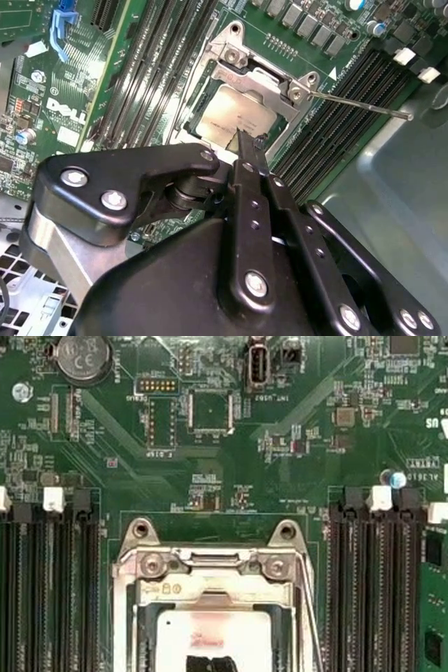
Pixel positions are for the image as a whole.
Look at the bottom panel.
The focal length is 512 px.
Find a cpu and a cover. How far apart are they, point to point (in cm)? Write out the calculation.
Cpu: at (180, 645), depth ≈ 18.6 cm
Cover: at (215, 565), depth ≈ 18.8 cm
Offset in the image plane ≈ 3.1 cm
Depth offset = 18.8 - 18.6 = 0.2 cm
Total distance = √(offset in the image plane² + depth offset²) = √(3.1² + 0.2²) = 3.1 cm
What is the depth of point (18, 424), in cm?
19.6
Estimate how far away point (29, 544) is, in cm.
19.1
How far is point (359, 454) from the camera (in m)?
0.195
